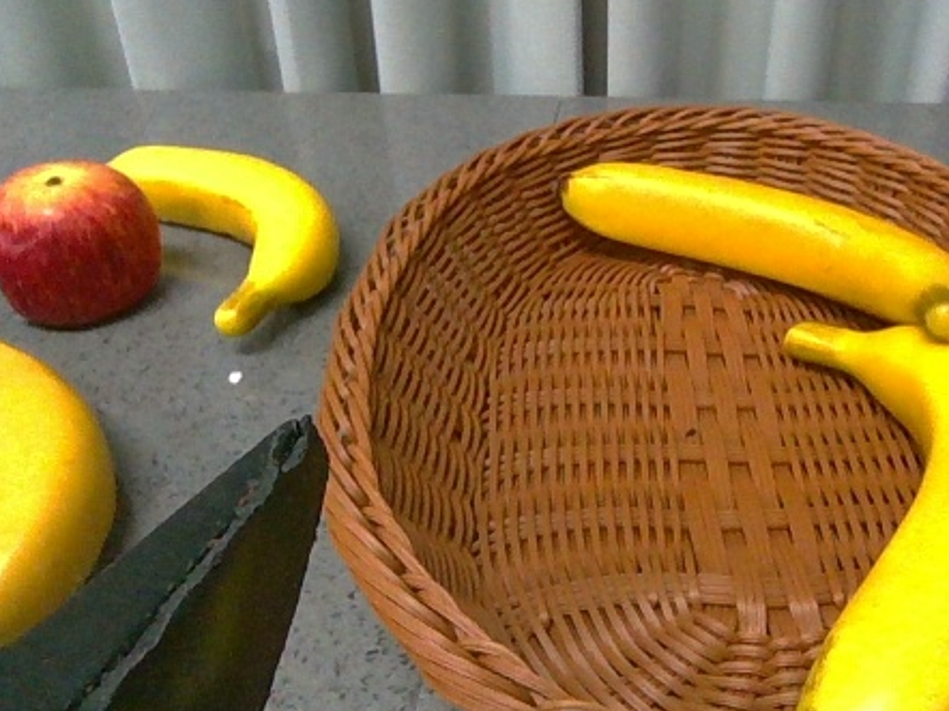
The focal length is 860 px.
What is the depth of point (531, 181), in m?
0.396
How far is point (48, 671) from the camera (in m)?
0.062
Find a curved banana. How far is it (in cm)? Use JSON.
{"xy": [941, 557], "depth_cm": 21.2}
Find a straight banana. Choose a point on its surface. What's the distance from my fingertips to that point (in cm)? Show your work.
Where the fingertips would meet: pixel (641, 434), depth ≈ 10.0 cm
Straight banana: pixel (765, 239), depth ≈ 36.7 cm
Forward = object depth - fingertip depth = 36.7 - 10.0 = 26.7 cm
Right of the fingertips ≈ 7.4 cm
Down from the fingertips ≈ -2.4 cm
Total distance = sqrt(forward^2 + right^2 + down^2) = sqrt(26.7^2 + 7.4^2 + (-2.4)^2) = 27.8 cm
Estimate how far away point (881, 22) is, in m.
0.628
